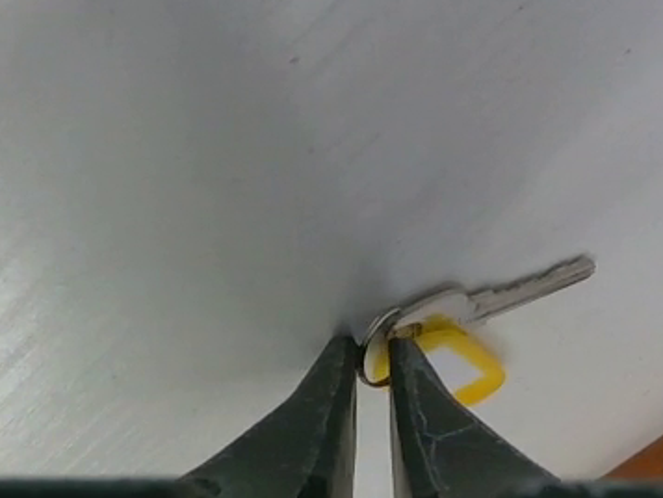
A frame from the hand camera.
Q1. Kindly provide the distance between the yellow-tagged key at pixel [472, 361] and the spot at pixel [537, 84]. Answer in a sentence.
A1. That's roughly 7.5 cm.

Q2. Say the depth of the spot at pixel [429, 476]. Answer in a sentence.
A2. The depth is 7.7 cm.

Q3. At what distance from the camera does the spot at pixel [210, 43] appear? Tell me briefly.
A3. Estimated at 8.8 cm.

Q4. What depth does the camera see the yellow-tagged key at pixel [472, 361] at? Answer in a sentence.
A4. Its depth is about 16.7 cm.

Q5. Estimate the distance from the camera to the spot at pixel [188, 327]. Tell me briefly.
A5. 12.5 cm or so.

